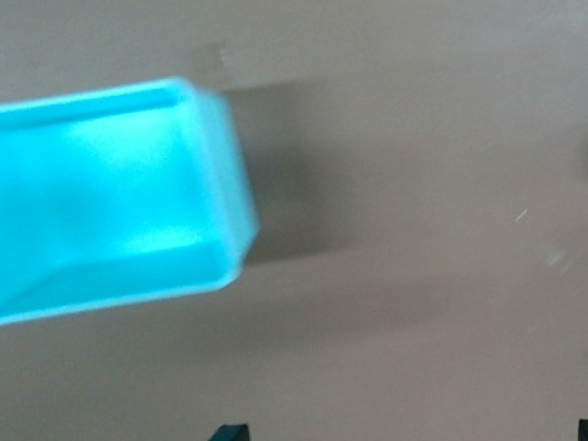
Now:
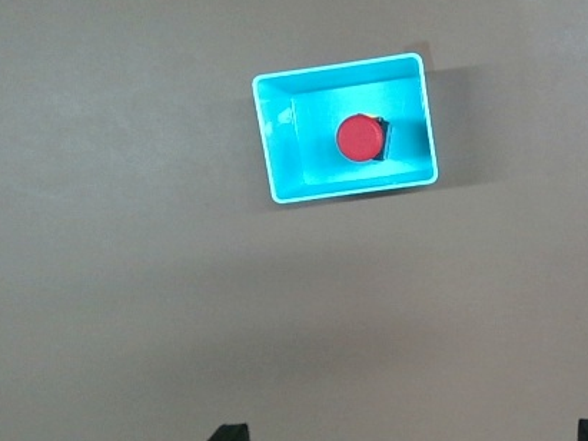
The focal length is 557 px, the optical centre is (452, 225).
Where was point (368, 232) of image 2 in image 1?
[166, 328]
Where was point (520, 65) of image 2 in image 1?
[374, 76]
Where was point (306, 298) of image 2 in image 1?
[86, 422]
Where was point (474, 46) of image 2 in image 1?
[300, 48]
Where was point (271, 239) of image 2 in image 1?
[16, 345]
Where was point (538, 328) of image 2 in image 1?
[423, 439]
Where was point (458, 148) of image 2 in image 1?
[289, 203]
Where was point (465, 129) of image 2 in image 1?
[297, 176]
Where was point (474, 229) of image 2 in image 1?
[323, 317]
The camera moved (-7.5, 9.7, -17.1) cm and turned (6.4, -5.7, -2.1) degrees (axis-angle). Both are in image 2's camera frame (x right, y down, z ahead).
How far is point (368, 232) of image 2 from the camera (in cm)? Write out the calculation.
In image 1: (166, 328)
Lens distortion: small
Corrected for the turn = (166, 328) rotated by (-6.4, 5.7, 2.1) degrees = (222, 378)
Disparity in x = 222 − 368 = -146 px
Pixels from centre = 222 − 452 = -230 px
Depth = (focal length × move right − pixels from centre × move ahead) ÷ disparity = (557 × (-7.5) − (-230) × (-17.1)) ÷ (-146) = (-4177.5 − 3933) ÷ (-146) = -8110.5 ÷ (-146) = 55.6 cm
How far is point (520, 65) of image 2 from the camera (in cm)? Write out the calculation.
In image 1: (374, 76)
Lens distortion: small
Corrected for the turn = (374, 76) rotated by (-6.4, 5.7, 2.1) degrees = (435, 140)
Disparity in x = 435 − 520 = -85 px
Pixels from centre = 435 − 452 = -17 px
Depth = (focal length × move right − pixels from centre × move ahead) ÷ disparity = (557 × (-7.5) − (-17) × (-17.1)) ÷ (-85) = (-4177.5 − 290.7) ÷ (-85) = -4468.2 ÷ (-85) = 52.6 cm
